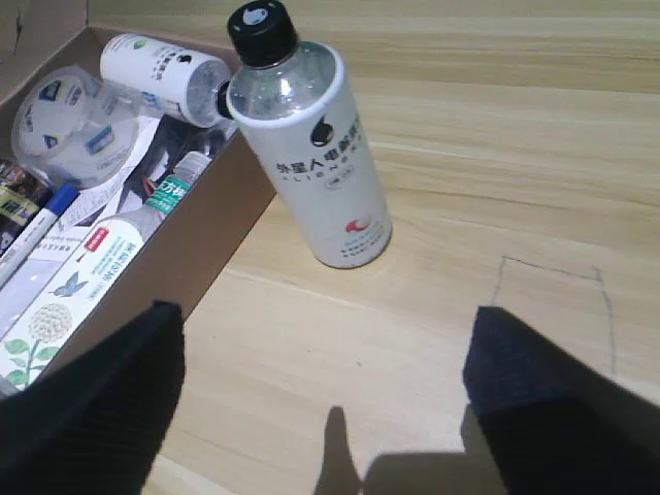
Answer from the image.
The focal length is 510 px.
### Looking from the camera, how much further away is the spot at pixel (74, 104) than the spot at pixel (633, 170)?
[A] 4.2 in [B] 1.5 in [C] 2.5 in [D] 0.9 in
A

### Taking depth into account, what's the distance between the spot at pixel (31, 470) and the spot at pixel (171, 120)?
[A] 17.0 in [B] 35.0 in
A

### What's the camera's distance to the spot at pixel (356, 335)?
[A] 13.3 in [B] 8.7 in [C] 20.3 in [D] 5.7 in
A

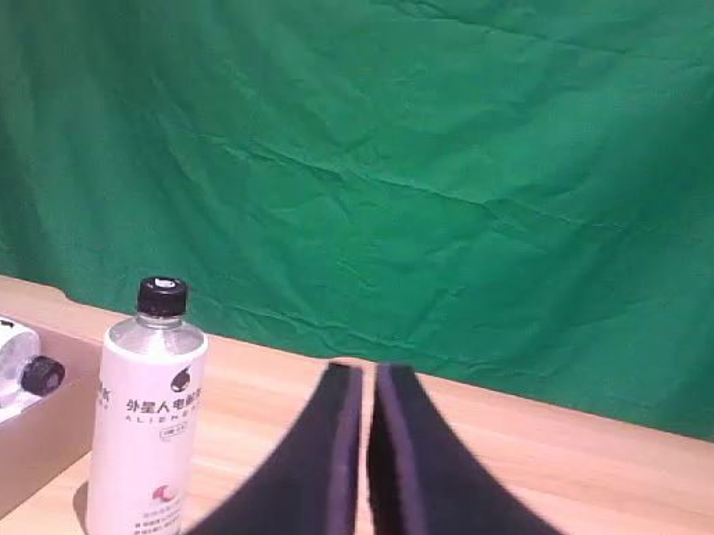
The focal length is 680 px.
### Looking from the camera, how much further away is the spot at pixel (178, 146) than the spot at pixel (662, 492)?
[A] 10.5 in [B] 16.4 in
B

### Taking depth into account, what's the distance between the spot at pixel (178, 146) and the spot at pixel (692, 218)?
[A] 55.2 in [B] 9.9 in [C] 31.2 in [D] 17.6 in
C

### What's the camera's distance to the spot at pixel (433, 270)?
[A] 89.8 in [B] 20.1 in [C] 42.5 in
C

